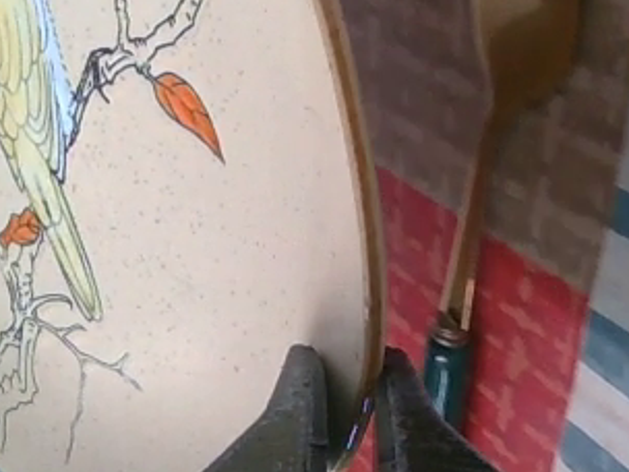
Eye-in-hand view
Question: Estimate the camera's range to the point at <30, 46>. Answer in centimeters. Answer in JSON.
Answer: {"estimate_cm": 18.1}

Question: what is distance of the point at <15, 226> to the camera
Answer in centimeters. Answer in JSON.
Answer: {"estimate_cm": 20.6}

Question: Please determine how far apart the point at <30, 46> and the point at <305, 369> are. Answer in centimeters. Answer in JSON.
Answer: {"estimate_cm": 10.2}

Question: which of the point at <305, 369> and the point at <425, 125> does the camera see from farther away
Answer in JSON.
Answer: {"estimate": "point at <425, 125>"}

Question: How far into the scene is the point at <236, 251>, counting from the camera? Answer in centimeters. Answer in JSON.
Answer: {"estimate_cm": 15.5}

